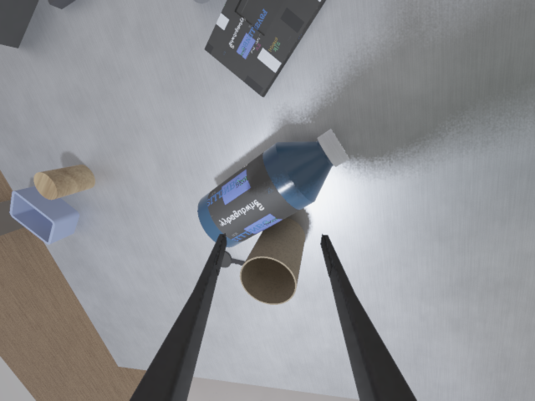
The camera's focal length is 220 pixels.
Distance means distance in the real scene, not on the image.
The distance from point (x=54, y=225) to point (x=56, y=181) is 3.6 in.
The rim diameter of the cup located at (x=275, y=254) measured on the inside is 1.9 in.
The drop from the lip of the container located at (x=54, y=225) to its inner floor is 1.2 in.
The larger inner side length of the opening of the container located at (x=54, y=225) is 2.7 in.
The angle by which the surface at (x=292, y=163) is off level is 40°.
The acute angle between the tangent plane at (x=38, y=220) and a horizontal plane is 90°.
